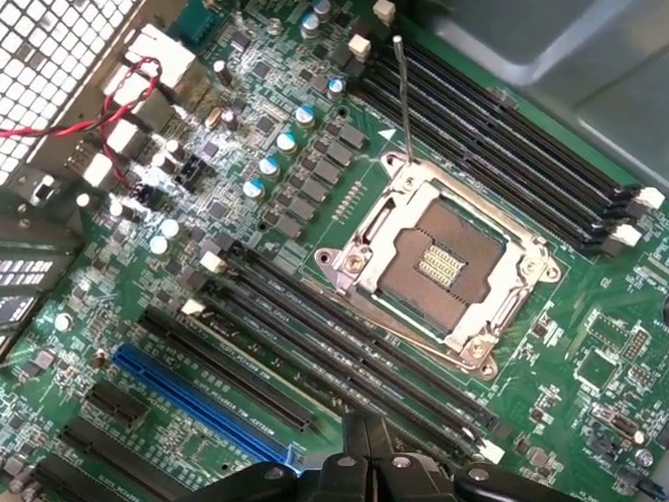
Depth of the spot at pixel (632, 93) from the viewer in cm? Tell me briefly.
Around 17.7 cm.
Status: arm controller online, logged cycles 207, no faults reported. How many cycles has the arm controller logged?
207 cycles
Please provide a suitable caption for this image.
Robot gripper above a computer motherboard
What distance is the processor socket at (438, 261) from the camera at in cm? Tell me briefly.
About 21.2 cm from the camera.
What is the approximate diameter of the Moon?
Approximately 3,474 kilometres
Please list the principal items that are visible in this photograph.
The photograph shows a green circuit board with a processor socket, long black slots, a blue slot, small electronic components, red and black wires, a perforated metal panel and a black gripper.
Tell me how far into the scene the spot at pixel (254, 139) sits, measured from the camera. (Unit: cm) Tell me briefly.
21.1 cm or so.
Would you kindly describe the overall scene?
The scene is a view from above of the inside of a computer, where a green circuit board is densely populated with electronic components. A metal-framed socket lies between two groups of long black slots, and a perforated metal panel with red and black wires is at the upper left. A black gripper extends into view from the bottom edge.
